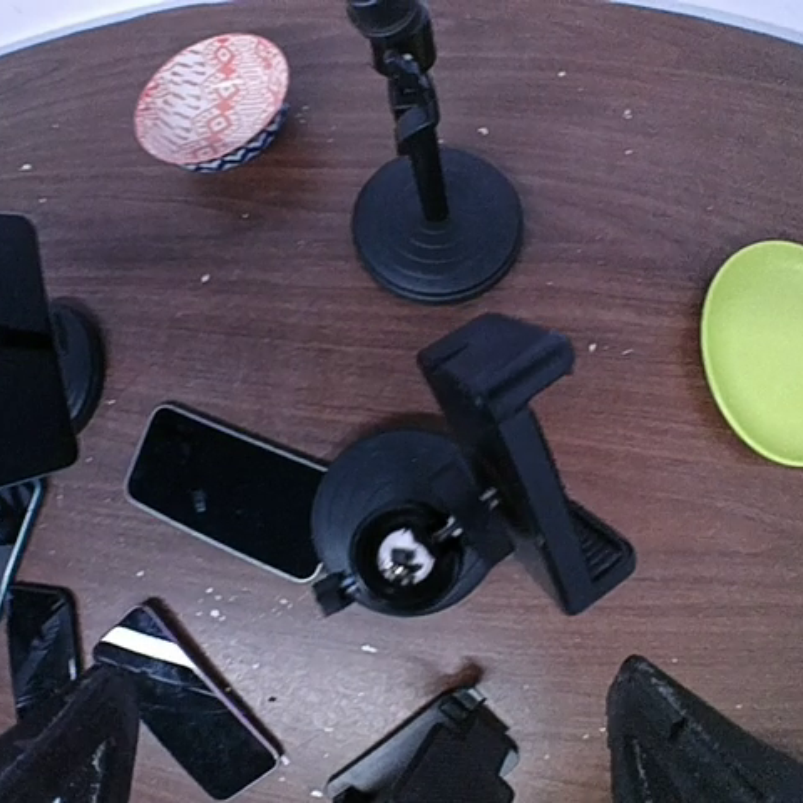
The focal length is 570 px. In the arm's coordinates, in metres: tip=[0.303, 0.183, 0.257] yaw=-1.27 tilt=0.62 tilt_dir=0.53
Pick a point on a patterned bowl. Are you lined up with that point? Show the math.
Patterned bowl: pixel (211, 109)
Going straight down, the gripper lands at: (433, 563)
Error right in the image ≈ -0.153 m
Error up in the image ≈ 0.336 m
Image right, in the arm's axes = (cos(yaw), sin(yaw)) = (cos(-1.27), sin(-1.27)) = (0.296, -0.955)
Image up, in the arm's axes = (-sin(yaw), cos(yaw)) = (0.955, 0.296)
Move = error right × image right + error up × image up = -0.153 × (0.296, -0.955) + 0.336 × (0.955, 0.296) = (0.276, 0.246) m
Goal = tip + move = (0.303, 0.183) + (0.276, 0.246) = (0.579, 0.429) m
Distance to move = √(0.276² + 0.246²) = 0.370 m
Lined up (within 0.02 m)? 0.370 ≥ 0.02, so no
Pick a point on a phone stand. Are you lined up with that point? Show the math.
Phone stand: pixel (420, 511)
Going straight down, the gripper lands at: (433, 563)
Error right in the image ≈ 0.008 m, after correcting for the viewing angle (in raw pixels, the point is left of the landing spot)
Error up in the image ≈ 0.034 m
Image right, in the arm's axes = (cos(yaw), sin(yaw)) = (cos(-1.27), sin(-1.27)) = (0.296, -0.955)
Image up, in the arm's axes = (-sin(yaw), cos(yaw)) = (0.955, 0.296)
Move = error right × image right + error up × image up = 0.008 × (0.296, -0.955) + 0.034 × (0.955, 0.296) = (0.035, 0.002) m
Goal = tip + move = (0.303, 0.183) + (0.035, 0.002) = (0.338, 0.185) m
Distance to move = √(0.035² + 0.002²) = 0.035 m
Lined up (within 0.02 m)? 0.035 ≥ 0.02, so no
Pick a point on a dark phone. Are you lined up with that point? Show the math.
Dark phone: pixel (40, 611)
Going straight down, the gripper lands at: (433, 563)
Error right in the image ≈ -0.292 m
Error up in the image ≈ -0.051 m
Image right, in the arm's axes = (cos(yaw), sin(yaw)) = (cos(-1.27), sin(-1.27)) = (0.296, -0.955)
Image up, in the arm's axes = (-sin(yaw), cos(yaw)) = (0.955, 0.296)
Move = error right × image right + error up × image up = -0.292 × (0.296, -0.955) + (-0.051) × (0.955, 0.296) = (-0.135, 0.264) m
Goal = tip + move = (0.303, 0.183) + (-0.135, 0.264) = (0.168, 0.447) m
Distance to move = √((-0.135)² + 0.264²) = 0.297 m
Lined up (within 0.02 m)? 0.297 ≥ 0.02, so no
